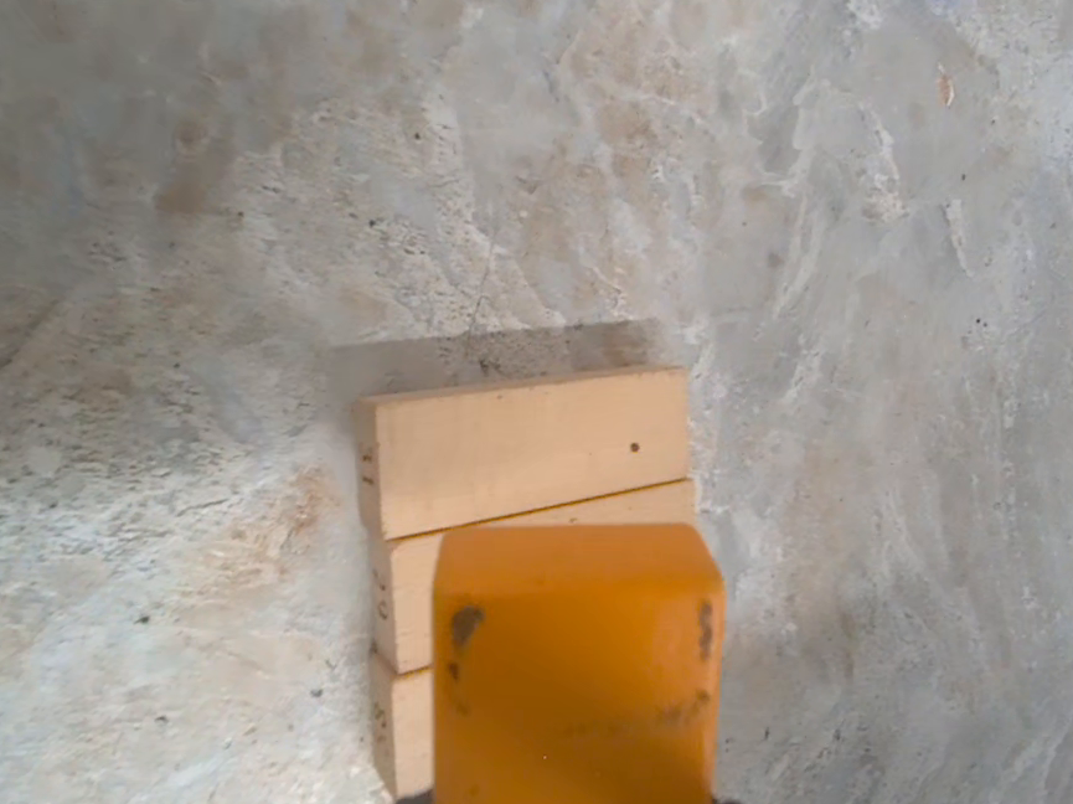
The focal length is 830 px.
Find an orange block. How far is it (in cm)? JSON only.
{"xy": [581, 619], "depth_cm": 8.0}
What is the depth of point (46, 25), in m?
0.140
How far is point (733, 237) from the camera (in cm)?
21.8
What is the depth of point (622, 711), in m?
0.082
